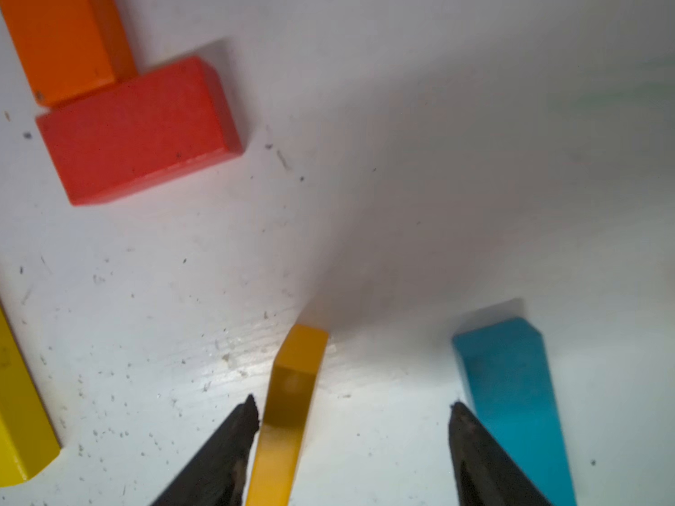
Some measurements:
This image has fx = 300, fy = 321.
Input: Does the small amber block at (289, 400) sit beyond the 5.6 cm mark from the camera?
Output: Yep
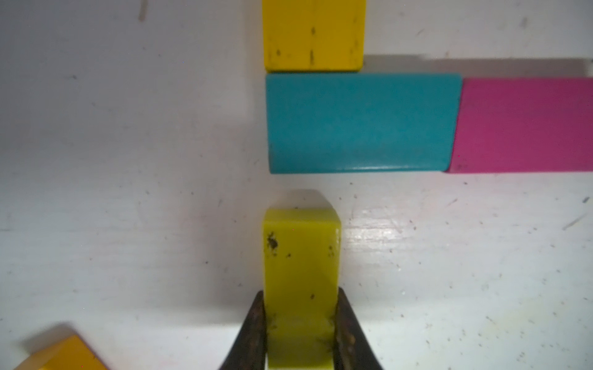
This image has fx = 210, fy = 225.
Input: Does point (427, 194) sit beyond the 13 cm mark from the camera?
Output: Nope
